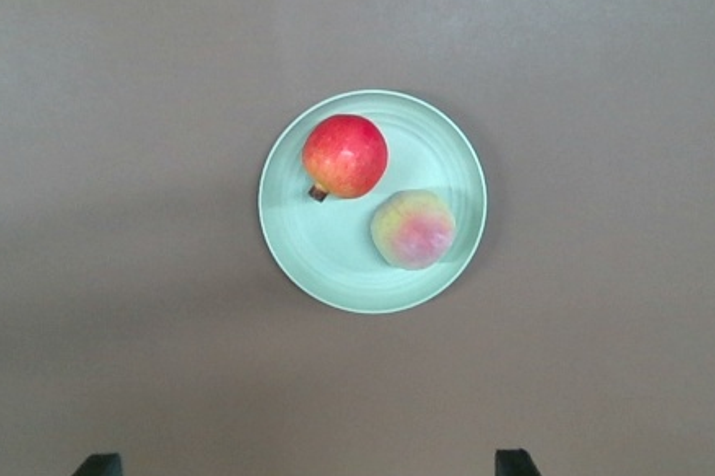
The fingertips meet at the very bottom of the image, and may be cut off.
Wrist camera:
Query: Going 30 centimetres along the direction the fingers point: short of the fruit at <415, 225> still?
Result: yes
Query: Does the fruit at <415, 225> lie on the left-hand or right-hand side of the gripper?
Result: right
